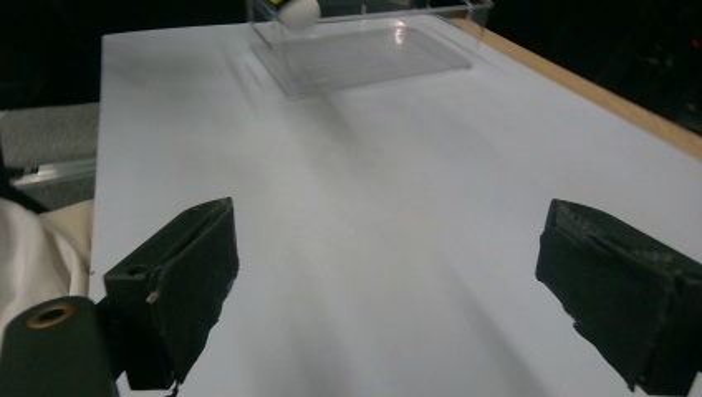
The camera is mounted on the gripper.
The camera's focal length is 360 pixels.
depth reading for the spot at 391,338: 7.7 inches
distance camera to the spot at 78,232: 11.9 inches
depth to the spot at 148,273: 2.3 inches
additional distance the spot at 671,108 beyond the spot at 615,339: 55.2 inches
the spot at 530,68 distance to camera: 18.2 inches
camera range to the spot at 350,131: 13.3 inches
